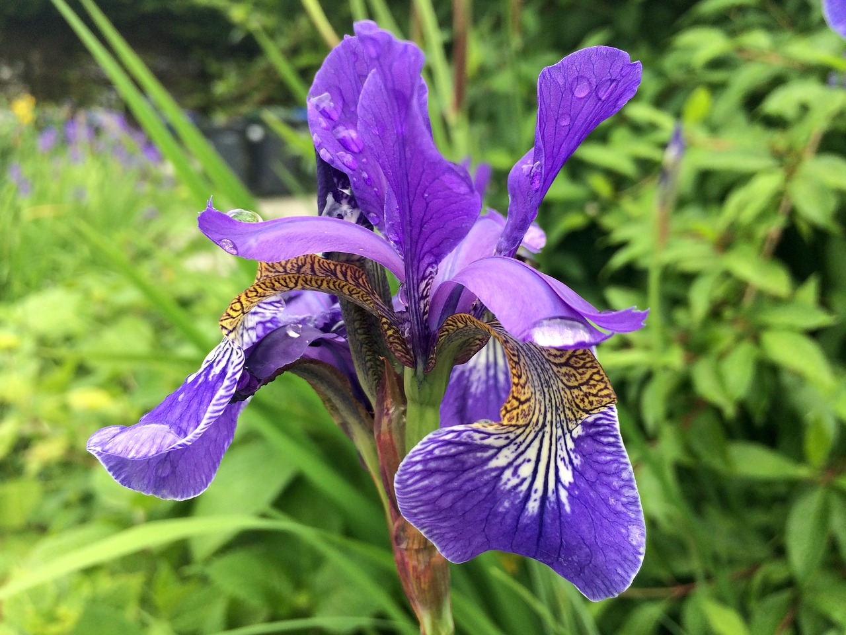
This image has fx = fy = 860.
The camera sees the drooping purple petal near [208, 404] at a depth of 11.8 centimetres.
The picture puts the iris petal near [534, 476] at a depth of 11.4 centimetres.
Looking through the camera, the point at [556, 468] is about 11.5 centimetres away.
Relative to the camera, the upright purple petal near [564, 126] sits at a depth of 12.0 centimetres.
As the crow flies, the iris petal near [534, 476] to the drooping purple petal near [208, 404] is 4.6 centimetres.
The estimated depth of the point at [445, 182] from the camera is 11.7 centimetres.
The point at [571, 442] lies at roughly 11.6 centimetres from the camera.
